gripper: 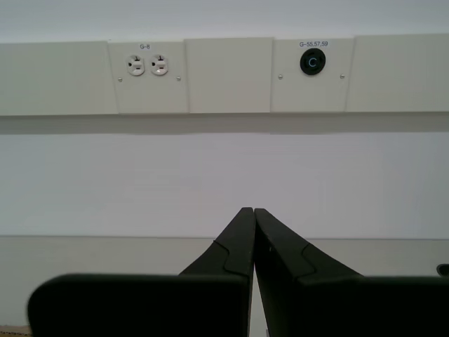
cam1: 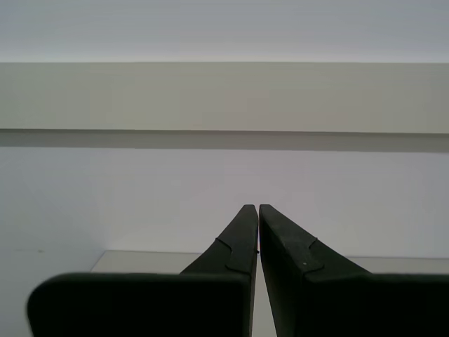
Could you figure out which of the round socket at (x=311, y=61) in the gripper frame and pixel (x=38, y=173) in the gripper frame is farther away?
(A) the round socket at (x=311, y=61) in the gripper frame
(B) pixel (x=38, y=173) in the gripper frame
B
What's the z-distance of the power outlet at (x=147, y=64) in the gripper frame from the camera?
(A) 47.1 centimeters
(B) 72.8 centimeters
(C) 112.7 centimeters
A
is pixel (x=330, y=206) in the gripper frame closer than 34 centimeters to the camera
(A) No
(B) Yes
A
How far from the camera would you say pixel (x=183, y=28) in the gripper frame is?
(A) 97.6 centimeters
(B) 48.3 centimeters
B
